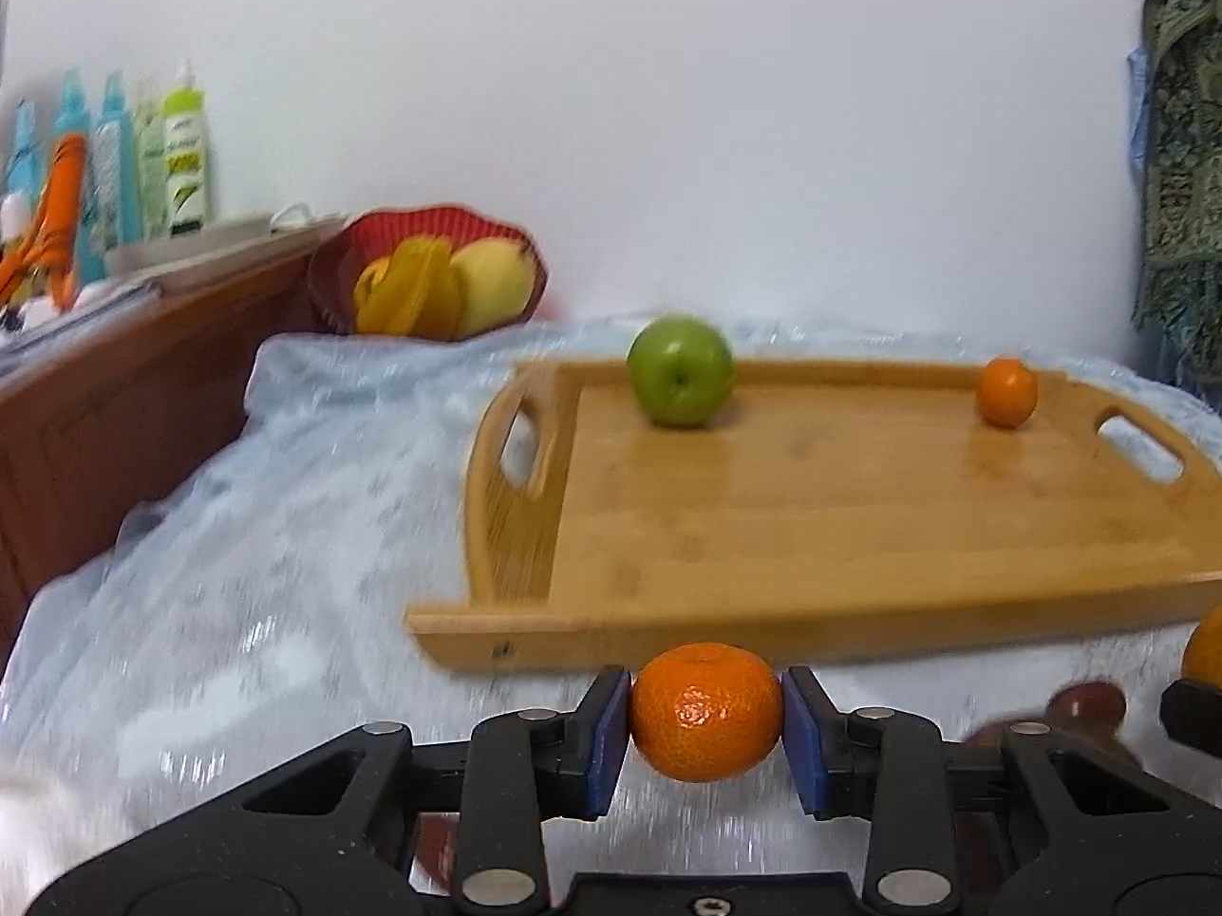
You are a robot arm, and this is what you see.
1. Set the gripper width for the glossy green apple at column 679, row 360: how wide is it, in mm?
55 mm
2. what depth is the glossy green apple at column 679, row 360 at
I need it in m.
0.356 m
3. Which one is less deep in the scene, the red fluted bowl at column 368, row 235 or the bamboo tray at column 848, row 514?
The bamboo tray
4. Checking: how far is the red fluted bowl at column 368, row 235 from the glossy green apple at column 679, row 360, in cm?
42.7 cm
